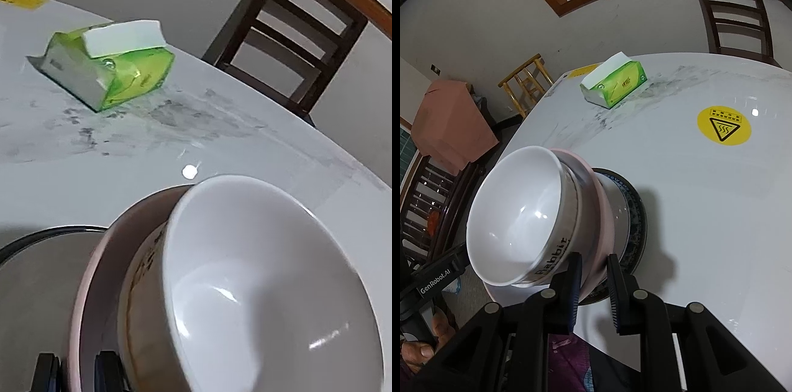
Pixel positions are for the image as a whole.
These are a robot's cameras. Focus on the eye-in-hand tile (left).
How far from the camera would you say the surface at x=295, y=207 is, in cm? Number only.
16.9
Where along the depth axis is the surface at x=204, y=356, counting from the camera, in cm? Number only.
15.2
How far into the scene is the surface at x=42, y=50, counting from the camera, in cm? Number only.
45.2
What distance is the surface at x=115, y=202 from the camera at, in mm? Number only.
332
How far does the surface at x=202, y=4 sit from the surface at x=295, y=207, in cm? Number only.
109.5
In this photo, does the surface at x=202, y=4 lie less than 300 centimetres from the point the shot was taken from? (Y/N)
Y
